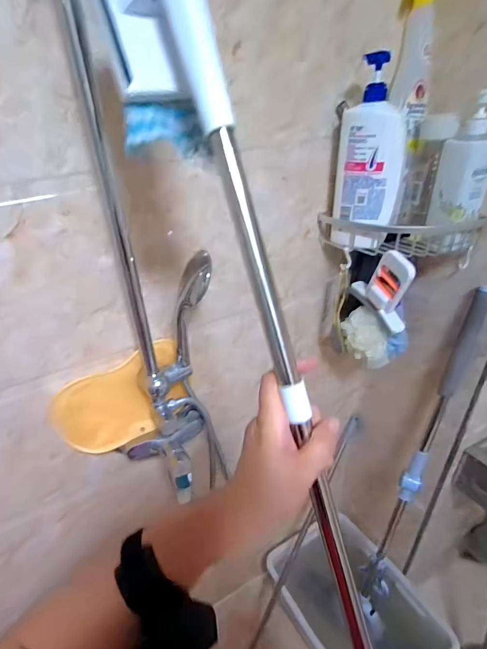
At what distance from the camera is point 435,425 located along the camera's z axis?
79.2 cm

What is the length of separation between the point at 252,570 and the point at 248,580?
0.110ft

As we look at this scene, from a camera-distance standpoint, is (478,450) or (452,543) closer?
(478,450)

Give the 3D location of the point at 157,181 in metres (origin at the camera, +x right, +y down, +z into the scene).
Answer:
(-0.135, -0.211, 0.551)

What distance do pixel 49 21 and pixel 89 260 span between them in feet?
0.918

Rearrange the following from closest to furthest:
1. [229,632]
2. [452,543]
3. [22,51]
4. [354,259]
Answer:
[22,51] → [354,259] → [229,632] → [452,543]

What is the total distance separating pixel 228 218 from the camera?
2.168 feet

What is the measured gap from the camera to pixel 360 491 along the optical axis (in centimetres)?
108.0

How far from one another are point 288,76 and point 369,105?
0.431ft

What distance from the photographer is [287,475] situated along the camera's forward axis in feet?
0.937

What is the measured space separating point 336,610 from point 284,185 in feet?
3.971

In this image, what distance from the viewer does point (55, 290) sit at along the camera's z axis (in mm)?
544

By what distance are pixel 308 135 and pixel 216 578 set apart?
4.184 feet

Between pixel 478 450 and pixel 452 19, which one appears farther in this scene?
pixel 478 450

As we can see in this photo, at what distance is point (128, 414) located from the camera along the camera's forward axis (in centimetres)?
66.3

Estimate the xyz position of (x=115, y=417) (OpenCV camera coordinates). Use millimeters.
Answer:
(-247, 180, 650)

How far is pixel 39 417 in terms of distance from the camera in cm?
59.5

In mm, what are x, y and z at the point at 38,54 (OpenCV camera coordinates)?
(-243, -310, 423)

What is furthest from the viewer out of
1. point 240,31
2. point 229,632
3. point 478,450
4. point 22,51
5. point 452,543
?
point 452,543

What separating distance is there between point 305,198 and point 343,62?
0.205m

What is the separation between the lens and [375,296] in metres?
0.701

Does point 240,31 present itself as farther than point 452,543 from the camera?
No

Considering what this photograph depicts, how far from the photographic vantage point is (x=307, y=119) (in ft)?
2.089
